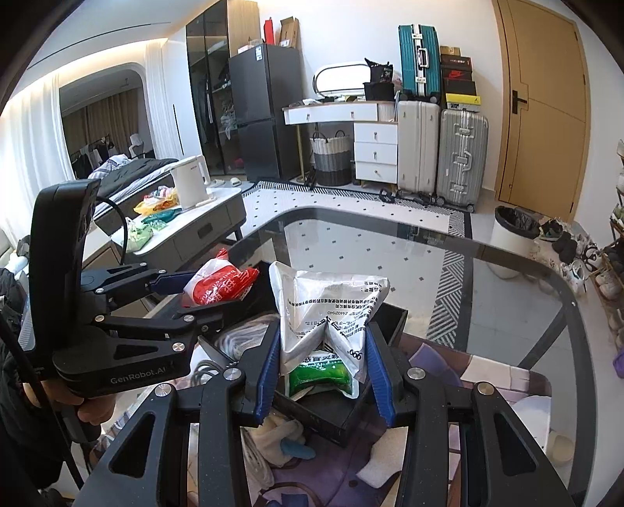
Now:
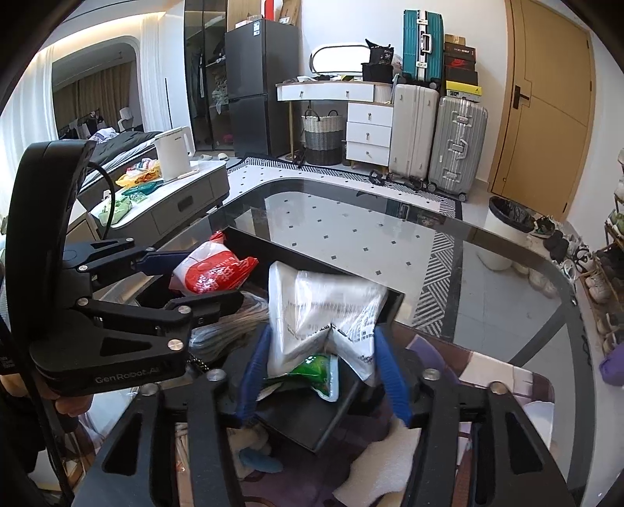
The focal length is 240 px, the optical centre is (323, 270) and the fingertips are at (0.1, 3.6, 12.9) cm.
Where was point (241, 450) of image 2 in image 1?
[281, 440]
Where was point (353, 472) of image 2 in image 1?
[372, 456]
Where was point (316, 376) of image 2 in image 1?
[341, 379]
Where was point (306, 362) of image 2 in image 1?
[327, 366]
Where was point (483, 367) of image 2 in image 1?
[478, 367]
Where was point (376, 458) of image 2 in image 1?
[391, 442]
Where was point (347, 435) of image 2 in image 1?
[368, 425]
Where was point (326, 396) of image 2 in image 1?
[349, 394]
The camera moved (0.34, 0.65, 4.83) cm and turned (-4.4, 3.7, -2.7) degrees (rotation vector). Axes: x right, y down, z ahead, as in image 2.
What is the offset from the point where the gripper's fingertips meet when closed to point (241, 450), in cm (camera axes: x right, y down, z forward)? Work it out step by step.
Same point in image 1: (281, 440)
Lens distortion: too large to triangulate
Depth by eye ≈ 11.7 cm
Right of the camera ≈ -5.4 cm
Down from the camera ≈ 11.8 cm
From the fingertips = (right, down, depth) - fingertips = (-5.4, 11.8, 11.7) - (0.1, 3.6, 12.9) = (-5.5, 8.2, -1.2) cm
Would closing now pinch that exact spot? no
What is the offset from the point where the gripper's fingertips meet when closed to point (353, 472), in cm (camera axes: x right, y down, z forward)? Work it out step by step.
Same point in image 1: (372, 456)
Lens distortion: too large to triangulate
Depth by eye ≈ 11.1 cm
Right of the camera ≈ 1.9 cm
Down from the camera ≈ 12.9 cm
From the fingertips = (right, down, depth) - fingertips = (1.9, 12.9, 11.1) - (0.1, 3.6, 12.9) = (1.8, 9.3, -1.8) cm
Would closing now pinch that exact spot? no
